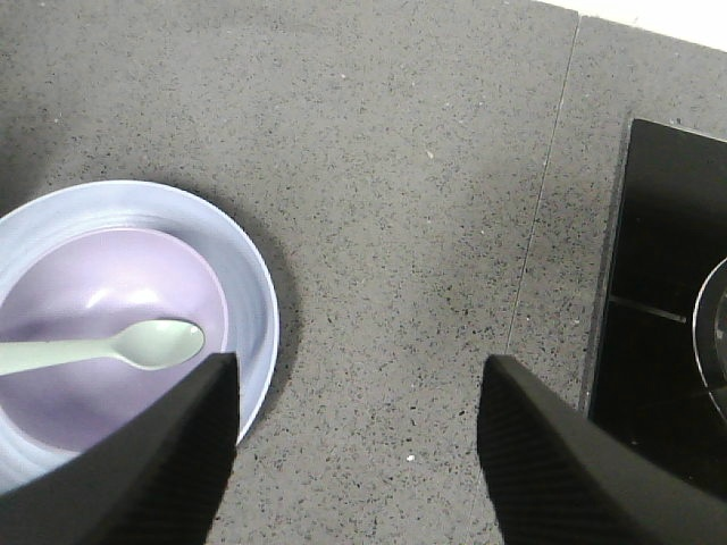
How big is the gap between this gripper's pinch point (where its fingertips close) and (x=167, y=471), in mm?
51

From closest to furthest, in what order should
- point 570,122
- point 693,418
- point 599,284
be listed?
1. point 693,418
2. point 599,284
3. point 570,122

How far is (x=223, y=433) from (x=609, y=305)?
0.365 meters

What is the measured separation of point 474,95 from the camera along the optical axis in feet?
1.587

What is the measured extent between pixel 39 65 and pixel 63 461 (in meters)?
0.335

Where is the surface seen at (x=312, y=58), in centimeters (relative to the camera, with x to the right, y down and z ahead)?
(-4.5, -17.3, 49.5)

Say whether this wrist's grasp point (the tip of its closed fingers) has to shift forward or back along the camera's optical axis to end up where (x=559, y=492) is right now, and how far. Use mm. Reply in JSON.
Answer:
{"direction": "back", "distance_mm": 41}

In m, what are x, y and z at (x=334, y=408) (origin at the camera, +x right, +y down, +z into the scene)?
(-0.020, 0.101, 0.370)

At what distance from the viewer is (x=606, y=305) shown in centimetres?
40.6

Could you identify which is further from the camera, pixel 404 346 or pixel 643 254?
pixel 643 254

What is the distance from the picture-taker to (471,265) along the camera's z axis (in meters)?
0.418

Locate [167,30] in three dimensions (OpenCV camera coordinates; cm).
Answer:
(-17.5, -20.1, 50.5)

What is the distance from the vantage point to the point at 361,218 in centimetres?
43.0

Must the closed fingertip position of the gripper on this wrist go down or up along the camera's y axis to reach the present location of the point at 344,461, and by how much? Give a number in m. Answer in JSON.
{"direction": "down", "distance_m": 0.100}

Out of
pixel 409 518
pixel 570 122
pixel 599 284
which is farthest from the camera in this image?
pixel 570 122

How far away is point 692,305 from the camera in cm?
40.9

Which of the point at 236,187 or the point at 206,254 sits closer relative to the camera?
the point at 206,254

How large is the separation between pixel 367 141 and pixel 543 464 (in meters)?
0.395

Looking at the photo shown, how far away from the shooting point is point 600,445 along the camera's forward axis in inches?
3.26

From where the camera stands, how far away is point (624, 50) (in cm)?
51.1

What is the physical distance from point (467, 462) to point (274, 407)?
0.129m

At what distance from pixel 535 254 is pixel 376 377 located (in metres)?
0.153

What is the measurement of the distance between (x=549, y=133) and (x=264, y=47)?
0.257 meters

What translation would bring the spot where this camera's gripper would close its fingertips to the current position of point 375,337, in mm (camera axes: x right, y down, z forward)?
(8, 28, 271)

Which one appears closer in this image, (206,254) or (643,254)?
(206,254)

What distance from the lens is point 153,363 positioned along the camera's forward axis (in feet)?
1.173

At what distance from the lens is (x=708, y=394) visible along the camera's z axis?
1.252 ft
